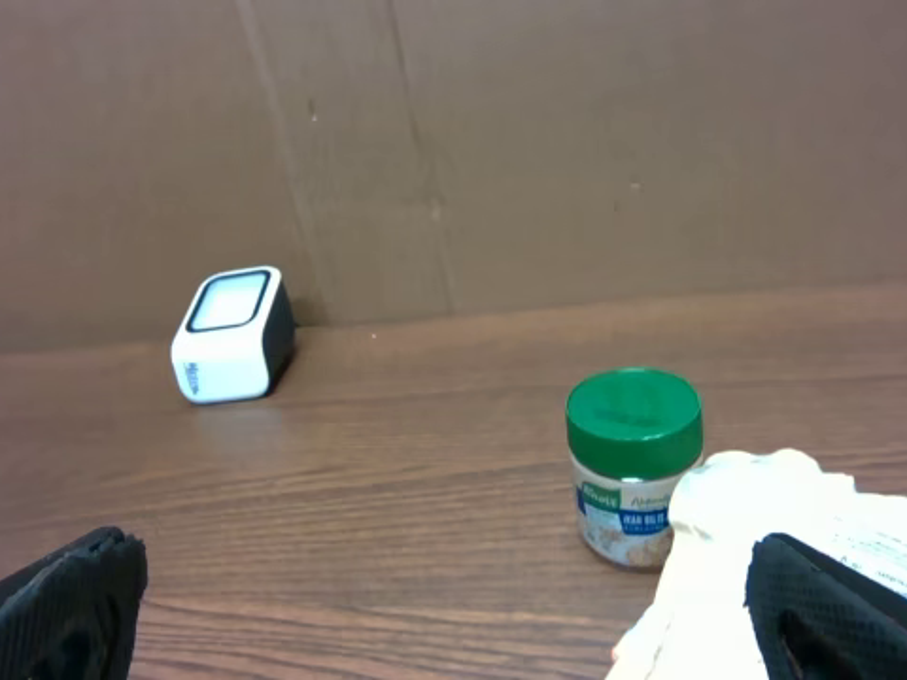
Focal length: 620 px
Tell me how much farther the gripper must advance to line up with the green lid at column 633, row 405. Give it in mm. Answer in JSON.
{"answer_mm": 192}
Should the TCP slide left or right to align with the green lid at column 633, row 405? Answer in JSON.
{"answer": "right"}
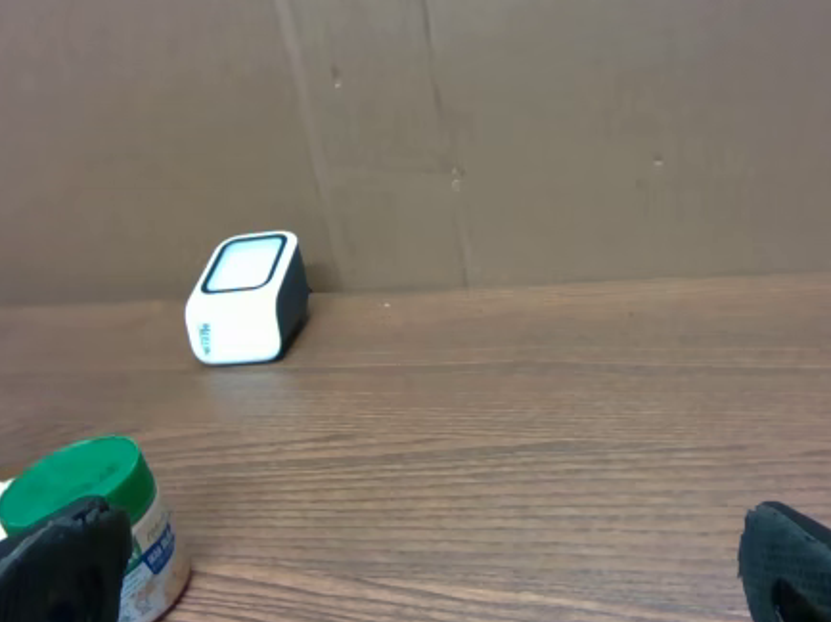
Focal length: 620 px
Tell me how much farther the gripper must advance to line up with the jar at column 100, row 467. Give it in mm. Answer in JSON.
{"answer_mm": 176}
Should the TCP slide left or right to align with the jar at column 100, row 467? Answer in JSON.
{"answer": "left"}
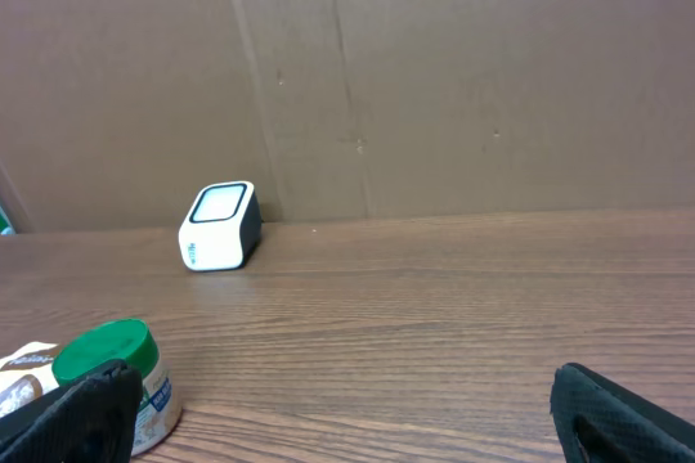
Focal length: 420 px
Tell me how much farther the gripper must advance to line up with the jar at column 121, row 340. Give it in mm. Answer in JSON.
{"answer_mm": 176}
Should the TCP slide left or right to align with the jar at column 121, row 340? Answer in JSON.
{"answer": "left"}
